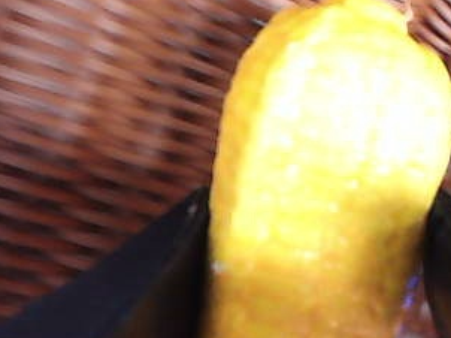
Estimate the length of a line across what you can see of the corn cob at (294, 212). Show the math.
Physical span ≈ 3.9 cm
Edge pixels: (209, 199), (421, 233)
Span in the image = √((421 − 209)² + (233 − 199)²) = 215 px
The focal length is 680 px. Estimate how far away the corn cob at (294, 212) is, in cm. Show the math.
Depth = focal length × physical span ÷ span in the image = 680 × 3.9 ÷ 215 = 12.3 cm
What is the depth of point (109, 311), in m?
0.089
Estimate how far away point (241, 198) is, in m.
0.116
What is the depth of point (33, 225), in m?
0.187
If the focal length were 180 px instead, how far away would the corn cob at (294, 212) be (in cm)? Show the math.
Depth = focal length × physical span ÷ span in the image = 180 × 3.9 ÷ 215 = 3.3 cm
